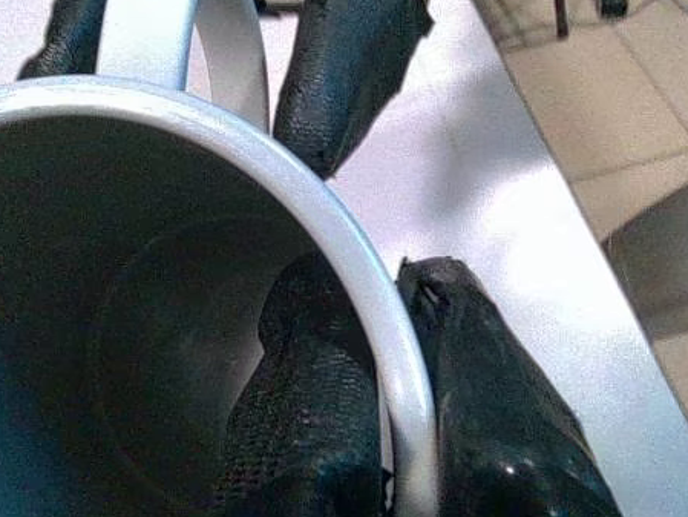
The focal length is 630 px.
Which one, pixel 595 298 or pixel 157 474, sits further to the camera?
pixel 595 298

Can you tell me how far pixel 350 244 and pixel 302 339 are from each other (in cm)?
1.1

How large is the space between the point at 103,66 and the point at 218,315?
62mm

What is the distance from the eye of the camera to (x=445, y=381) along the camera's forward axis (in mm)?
65

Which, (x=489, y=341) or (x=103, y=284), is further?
(x=103, y=284)

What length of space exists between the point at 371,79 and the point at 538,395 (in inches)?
2.67

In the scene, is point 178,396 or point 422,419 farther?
point 178,396

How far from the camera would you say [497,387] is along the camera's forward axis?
63 mm

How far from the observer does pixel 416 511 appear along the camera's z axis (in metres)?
0.06

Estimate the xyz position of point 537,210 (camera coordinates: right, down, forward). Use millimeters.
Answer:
(83, -21, 270)

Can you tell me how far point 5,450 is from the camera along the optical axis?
0.10 m

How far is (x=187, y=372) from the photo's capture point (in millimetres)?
134

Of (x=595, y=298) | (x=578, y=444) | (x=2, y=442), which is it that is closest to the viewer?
(x=578, y=444)

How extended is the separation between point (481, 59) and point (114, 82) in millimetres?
280

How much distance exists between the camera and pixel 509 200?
0.900 ft

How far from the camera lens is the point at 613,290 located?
251mm

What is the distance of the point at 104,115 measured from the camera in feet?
0.22

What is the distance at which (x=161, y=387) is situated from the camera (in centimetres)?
13.4

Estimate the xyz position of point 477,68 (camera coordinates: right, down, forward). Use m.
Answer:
(0.067, -0.096, 0.313)

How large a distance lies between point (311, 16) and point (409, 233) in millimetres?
173

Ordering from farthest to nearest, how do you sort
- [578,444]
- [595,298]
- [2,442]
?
[595,298], [2,442], [578,444]

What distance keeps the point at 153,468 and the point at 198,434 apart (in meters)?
0.01

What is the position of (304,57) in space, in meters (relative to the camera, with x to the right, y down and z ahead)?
(-0.007, -0.035, 0.106)
